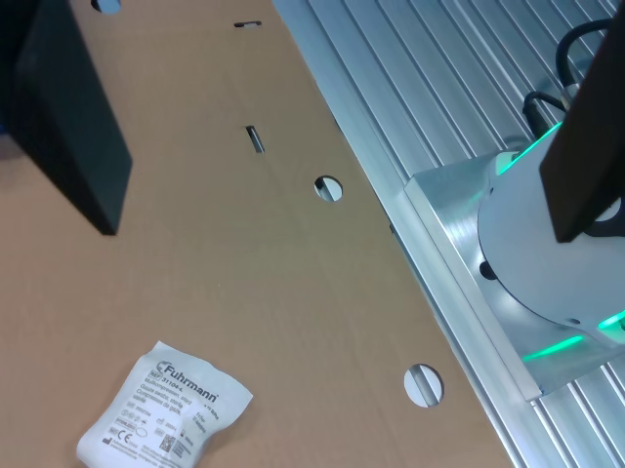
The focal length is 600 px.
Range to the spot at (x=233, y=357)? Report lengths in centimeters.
40.6 cm or so.
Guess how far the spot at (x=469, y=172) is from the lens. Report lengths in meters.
About 0.524 m from the camera.
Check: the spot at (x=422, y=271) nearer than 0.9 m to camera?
Yep
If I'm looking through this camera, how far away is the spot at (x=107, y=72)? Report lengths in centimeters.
It's about 48.7 cm away.
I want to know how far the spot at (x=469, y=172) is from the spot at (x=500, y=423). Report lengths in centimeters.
20.9 cm or so.
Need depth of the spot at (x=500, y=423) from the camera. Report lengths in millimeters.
The camera is 442 mm from the spot at (x=500, y=423).
